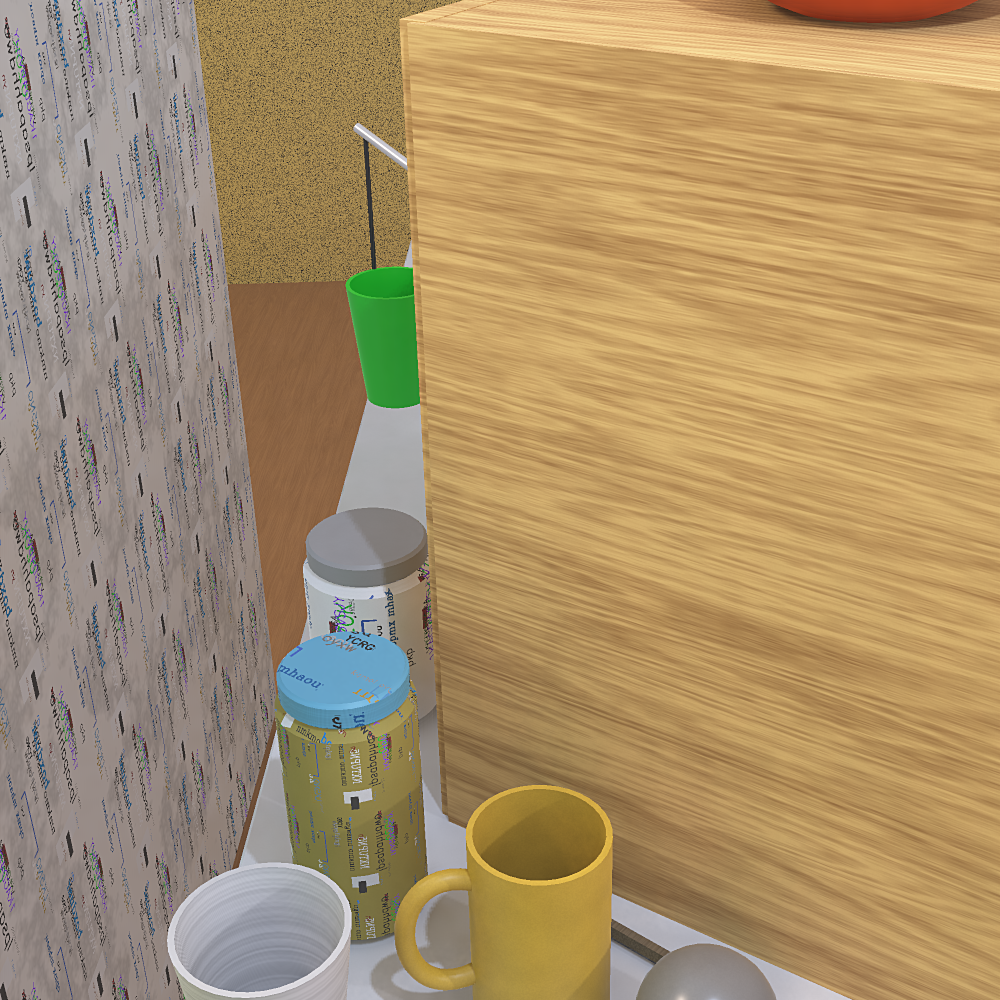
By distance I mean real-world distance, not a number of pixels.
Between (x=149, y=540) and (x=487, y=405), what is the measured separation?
2.999 ft

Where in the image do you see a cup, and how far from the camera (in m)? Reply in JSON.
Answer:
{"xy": [386, 334], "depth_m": 1.093}

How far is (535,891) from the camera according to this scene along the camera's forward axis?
651 mm

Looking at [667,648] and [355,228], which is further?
[355,228]

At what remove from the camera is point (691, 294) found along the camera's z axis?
60.7cm

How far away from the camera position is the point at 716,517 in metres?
0.648

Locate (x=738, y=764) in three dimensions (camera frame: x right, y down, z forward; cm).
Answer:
(11.4, 12.6, 70.2)

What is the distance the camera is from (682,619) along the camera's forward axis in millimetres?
684

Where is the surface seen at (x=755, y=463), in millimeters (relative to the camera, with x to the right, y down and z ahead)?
(109, -16, 625)

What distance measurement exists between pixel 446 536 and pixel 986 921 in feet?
1.024

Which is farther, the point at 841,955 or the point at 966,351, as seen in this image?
the point at 841,955

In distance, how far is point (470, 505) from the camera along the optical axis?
0.730m

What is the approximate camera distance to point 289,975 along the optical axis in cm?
69.7

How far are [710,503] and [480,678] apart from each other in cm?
19.2

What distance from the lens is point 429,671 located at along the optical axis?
35.99 inches

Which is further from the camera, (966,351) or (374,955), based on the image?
(374,955)

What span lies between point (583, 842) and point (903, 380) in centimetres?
28.0

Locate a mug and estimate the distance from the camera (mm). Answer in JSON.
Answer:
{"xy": [522, 916], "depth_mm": 659}

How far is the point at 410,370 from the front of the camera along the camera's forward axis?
1.114m
